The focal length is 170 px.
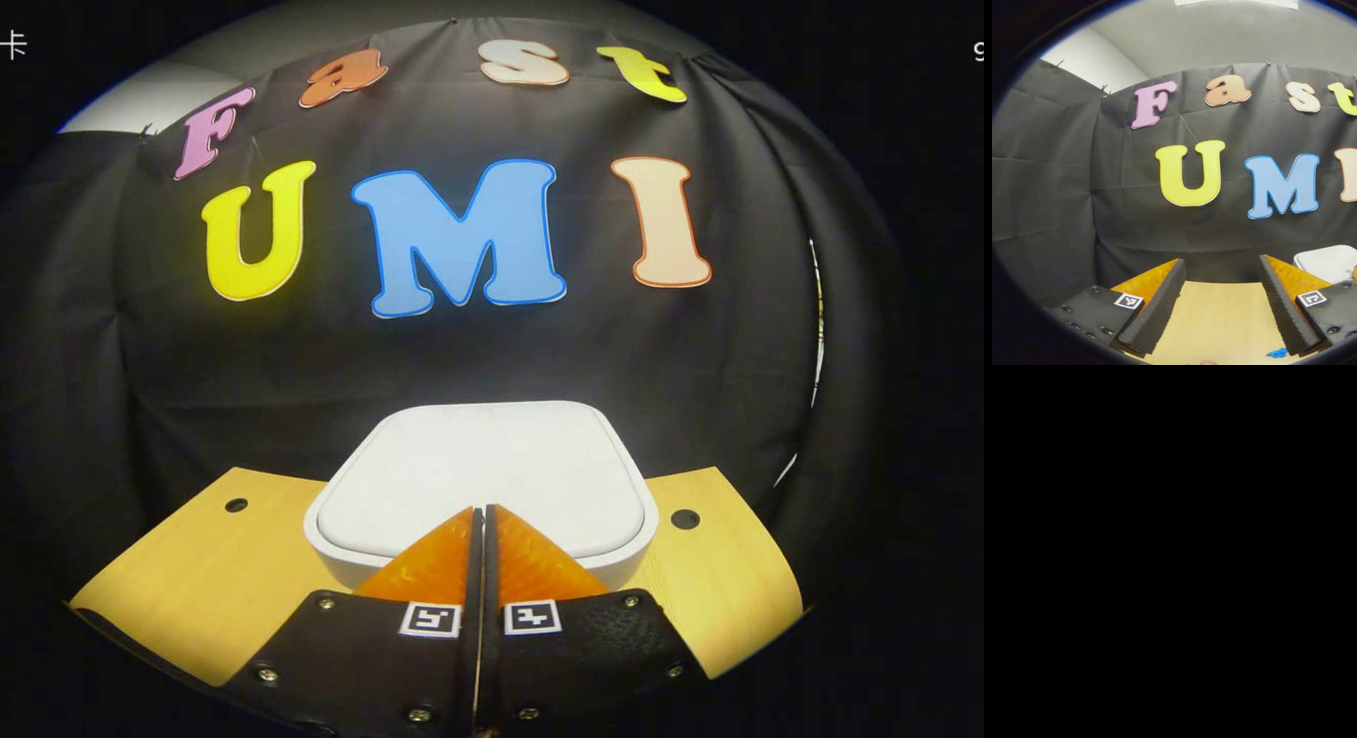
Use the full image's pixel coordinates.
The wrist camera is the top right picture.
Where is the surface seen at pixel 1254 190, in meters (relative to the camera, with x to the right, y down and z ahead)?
(0.374, 0.042, 0.700)

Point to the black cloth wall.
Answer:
(1220, 223)

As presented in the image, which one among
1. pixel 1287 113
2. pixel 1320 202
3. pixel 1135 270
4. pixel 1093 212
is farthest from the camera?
pixel 1093 212

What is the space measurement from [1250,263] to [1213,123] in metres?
0.875

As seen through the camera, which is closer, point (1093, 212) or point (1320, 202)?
point (1320, 202)

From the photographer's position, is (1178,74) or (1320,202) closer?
(1320,202)

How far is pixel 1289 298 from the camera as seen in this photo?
0.051 m

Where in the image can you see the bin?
(1332,260)

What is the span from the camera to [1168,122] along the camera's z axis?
0.903 meters

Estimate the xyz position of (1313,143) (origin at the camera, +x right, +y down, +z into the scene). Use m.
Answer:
(0.705, -0.245, 0.596)

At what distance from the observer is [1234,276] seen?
0.689 meters

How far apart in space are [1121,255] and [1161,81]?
1.370 m

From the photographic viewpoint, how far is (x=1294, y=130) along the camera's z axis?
25.25 inches

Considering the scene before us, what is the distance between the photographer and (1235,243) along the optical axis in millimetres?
706

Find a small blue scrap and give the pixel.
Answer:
[1278,353]

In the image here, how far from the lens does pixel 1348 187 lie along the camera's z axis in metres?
0.489

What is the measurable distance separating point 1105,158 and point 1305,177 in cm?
120.1

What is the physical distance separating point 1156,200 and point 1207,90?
80.4 cm

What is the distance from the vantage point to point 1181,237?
808mm

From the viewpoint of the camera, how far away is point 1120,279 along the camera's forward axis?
928mm
